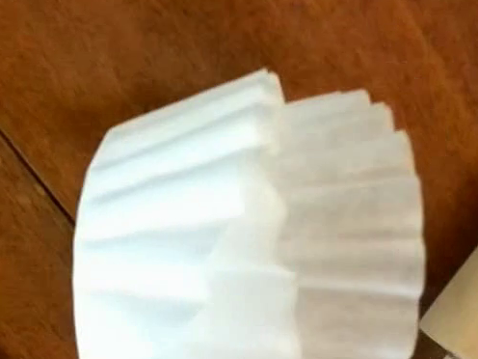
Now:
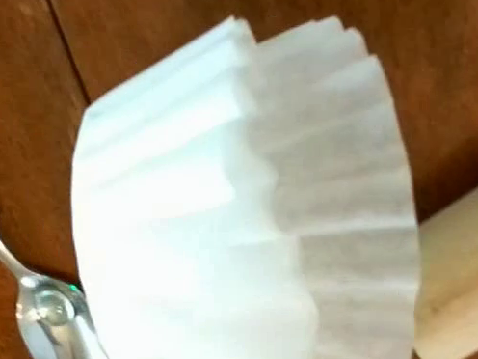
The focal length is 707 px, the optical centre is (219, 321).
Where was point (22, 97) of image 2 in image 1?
[42, 281]
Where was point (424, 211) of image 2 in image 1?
[451, 259]
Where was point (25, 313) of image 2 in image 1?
out of view
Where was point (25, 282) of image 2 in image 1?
out of view
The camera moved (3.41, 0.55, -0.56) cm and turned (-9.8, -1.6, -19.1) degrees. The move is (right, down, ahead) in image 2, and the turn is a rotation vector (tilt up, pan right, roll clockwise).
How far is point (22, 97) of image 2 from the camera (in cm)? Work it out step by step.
In image 1: (42, 281)
Lens distortion: small
Without the rotation = (42, 281) rotated by (9.8, 1.6, 19.1) degrees = (101, 106)
Shift in x = 101 - 22 = 79 px
Pixels from centre = 101 - 219 = -118 px
Depth = (focal length * move right - pixels from centre * move ahead) / shift = (707 * 3.41 - (-118) * (-0.56)) / 79 = (2410.87 - 66.08) / 79 = 2344.79 / 79 = 29.7 cm
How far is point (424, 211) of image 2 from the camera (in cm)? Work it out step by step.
In image 1: (451, 259)
Lens distortion: small
Without the rotation = (451, 259) rotated by (9.8, 1.6, 19.1) degrees = (506, 222)
Shift in x = 506 - 424 = 82 px
Pixels from centre = 506 - 219 = 287 px
Depth = (focal length * move right - pixels from centre * move ahead) / shift = (707 * 3.41 - 287 * (-0.56)) / 82 = (2410.87 - (-160.72)) / 82 = 2571.59 / 82 = 31.4 cm
